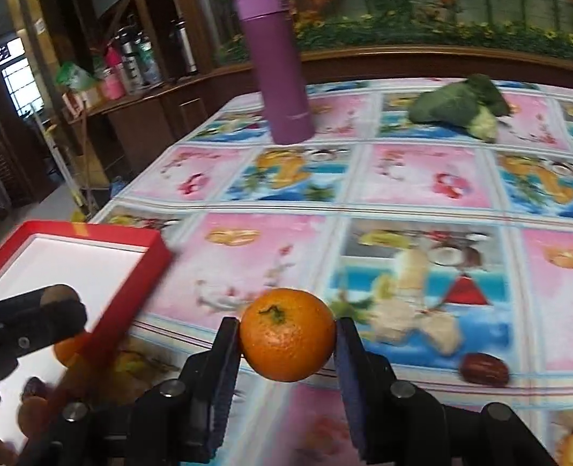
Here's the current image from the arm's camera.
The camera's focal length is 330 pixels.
The flask at pixel (278,68) is how far from the camera, in inches?
14.6
What distance separates the box at pixel (96,235) from the camera, in inches?
11.9
Quick one: depth of the spot at (285,245), in inches?
10.5
Give me the range from the camera to the date at pixel (485,369). (Unit: inches)
5.4
Find which of the spot at (285,344) and the spot at (530,360) lies farther from the camera.
spot at (530,360)
How far into the scene is the spot at (90,268), counting from the camera, in inches?
11.2
Can you tell me which is farther away, the spot at (533,61) or the spot at (297,56)?
spot at (533,61)
Tell me the distance between the camera and the spot at (110,306). (Unit: inches)
8.2
